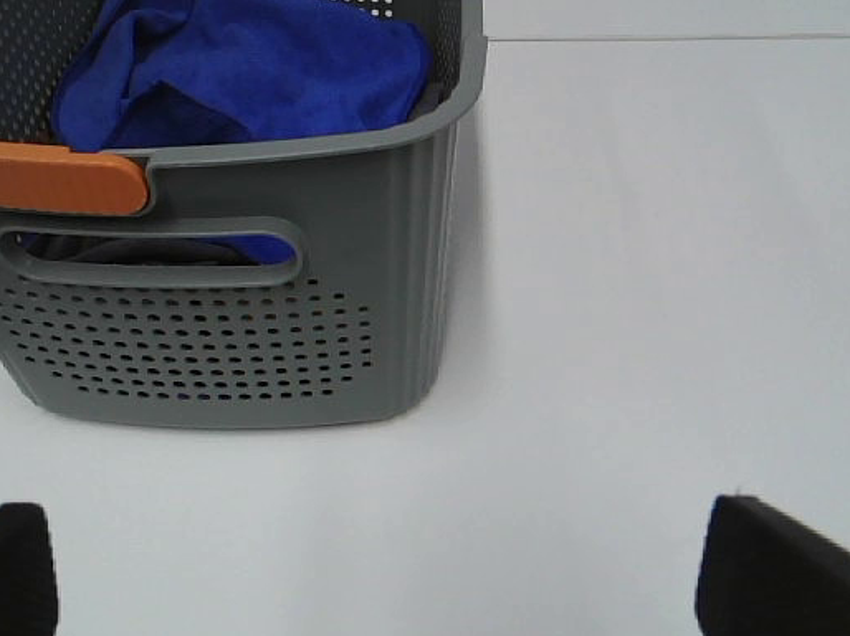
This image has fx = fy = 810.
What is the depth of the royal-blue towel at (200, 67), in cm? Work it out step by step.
True size ≈ 22.9 cm
Opposite edges: (70, 67), (430, 67)
Size in pixels = 430 - 70 = 360 px
Distance = focal length × true size / size in pixels = 810 × 22.9 / 360 = 51.5 cm
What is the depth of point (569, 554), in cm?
38.8
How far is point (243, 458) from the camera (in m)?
0.426
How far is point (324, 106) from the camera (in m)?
0.501
